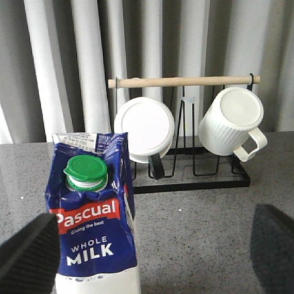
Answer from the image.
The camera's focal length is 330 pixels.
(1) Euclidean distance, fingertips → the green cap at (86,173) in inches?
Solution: 5.6 inches
